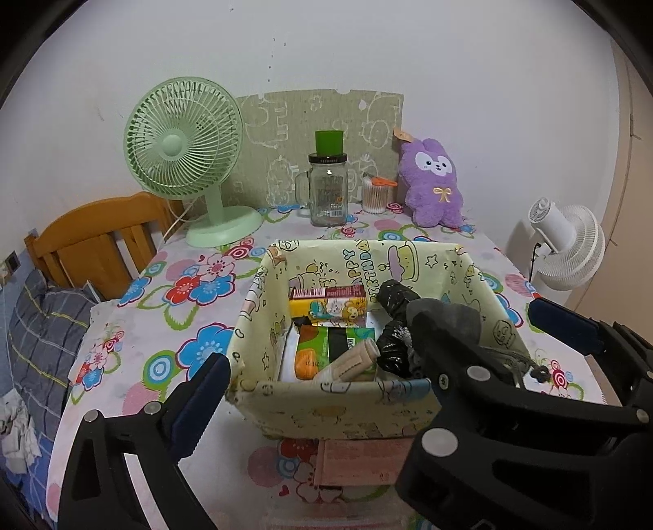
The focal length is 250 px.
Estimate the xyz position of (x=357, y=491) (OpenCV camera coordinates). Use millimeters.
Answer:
(22, 157, 143)

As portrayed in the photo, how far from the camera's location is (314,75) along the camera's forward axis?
15.80 inches

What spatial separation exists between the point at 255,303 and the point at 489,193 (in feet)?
2.359

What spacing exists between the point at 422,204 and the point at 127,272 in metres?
0.899

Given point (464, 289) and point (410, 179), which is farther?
point (410, 179)

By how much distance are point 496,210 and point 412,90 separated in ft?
1.429

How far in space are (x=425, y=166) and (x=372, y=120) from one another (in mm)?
163

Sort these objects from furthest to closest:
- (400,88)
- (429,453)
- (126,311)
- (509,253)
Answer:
(509,253) → (400,88) → (126,311) → (429,453)

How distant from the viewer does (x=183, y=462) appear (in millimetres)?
151

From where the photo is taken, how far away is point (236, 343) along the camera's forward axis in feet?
0.469

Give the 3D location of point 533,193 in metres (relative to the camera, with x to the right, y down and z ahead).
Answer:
(0.670, -0.299, 0.577)

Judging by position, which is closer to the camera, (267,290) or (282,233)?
(267,290)

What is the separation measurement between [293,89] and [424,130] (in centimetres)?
31.8

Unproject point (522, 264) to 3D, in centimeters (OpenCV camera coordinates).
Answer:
(74.3, -8.0, 75.2)

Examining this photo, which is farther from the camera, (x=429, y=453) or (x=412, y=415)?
(x=412, y=415)

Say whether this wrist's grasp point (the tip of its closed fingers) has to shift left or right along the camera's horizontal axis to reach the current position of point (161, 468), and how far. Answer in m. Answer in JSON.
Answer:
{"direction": "left", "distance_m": 0.044}

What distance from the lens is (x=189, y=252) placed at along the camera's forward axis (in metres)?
0.426

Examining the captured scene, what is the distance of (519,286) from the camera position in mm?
327

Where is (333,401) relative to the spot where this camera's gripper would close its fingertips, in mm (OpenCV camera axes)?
(3, 26, -10)

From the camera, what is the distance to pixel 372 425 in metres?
0.150

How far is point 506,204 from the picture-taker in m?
0.604

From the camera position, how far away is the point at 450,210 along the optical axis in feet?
1.512

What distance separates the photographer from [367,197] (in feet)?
1.712

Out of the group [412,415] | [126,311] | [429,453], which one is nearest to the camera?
[429,453]

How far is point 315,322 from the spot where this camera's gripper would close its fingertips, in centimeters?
11.3

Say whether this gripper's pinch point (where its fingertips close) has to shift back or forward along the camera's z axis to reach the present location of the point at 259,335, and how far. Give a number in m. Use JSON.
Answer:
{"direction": "forward", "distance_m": 0.043}

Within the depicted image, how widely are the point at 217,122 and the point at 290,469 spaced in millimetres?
426
